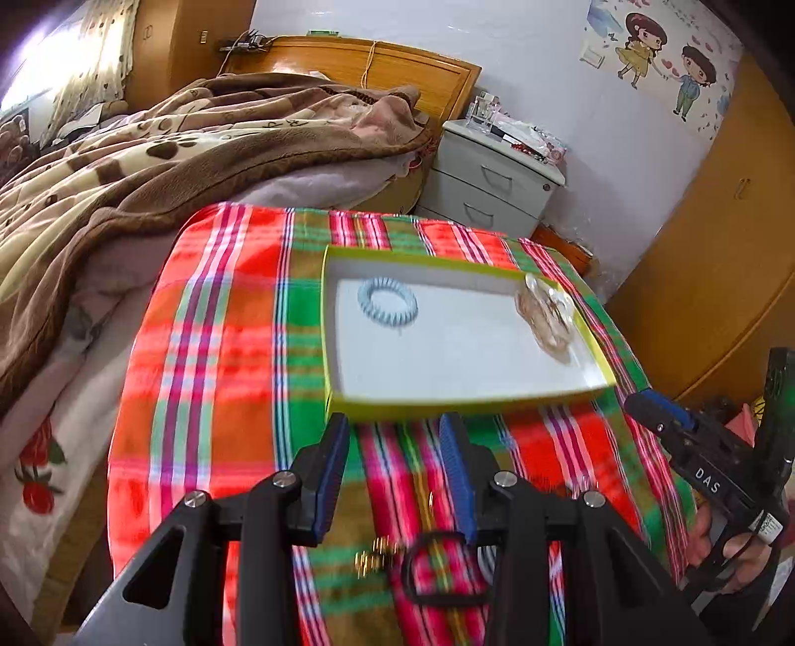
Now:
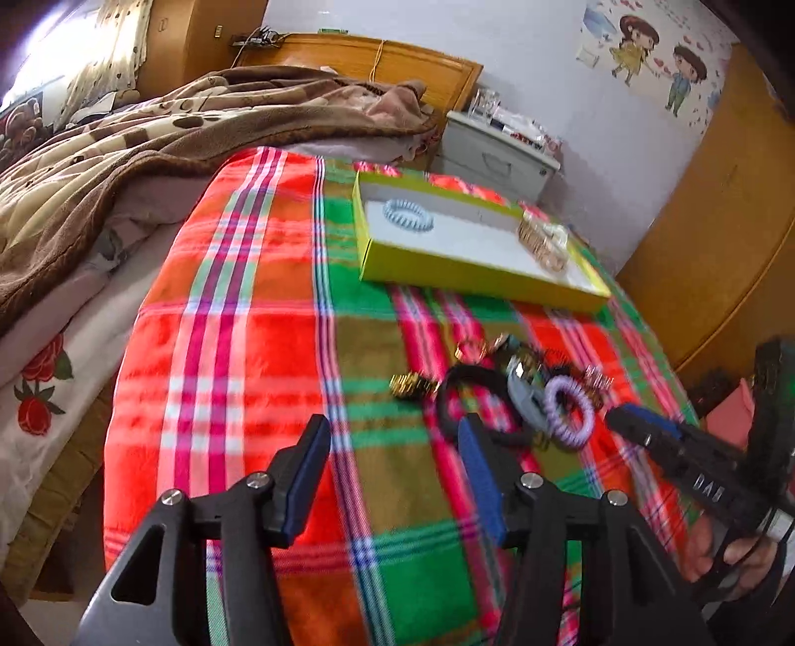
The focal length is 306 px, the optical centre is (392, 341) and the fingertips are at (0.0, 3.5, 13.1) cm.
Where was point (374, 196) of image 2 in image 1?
[349, 273]
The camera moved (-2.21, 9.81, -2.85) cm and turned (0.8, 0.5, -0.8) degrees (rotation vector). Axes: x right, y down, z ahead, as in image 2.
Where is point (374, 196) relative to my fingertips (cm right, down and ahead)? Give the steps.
Same point in image 1: (349, 273)
Lens distortion: too large to triangulate
Depth ~ 30.4 cm
Right of the camera ~ -2.0 cm
Down from the camera ~ -15.7 cm
From the fingertips = (right, down, depth) - fingertips = (-2.0, -15.7, 30.4) - (0.0, 3.5, 13.1) = (-2.0, -19.2, 17.3) cm
Would the fingertips close on that exact spot? no
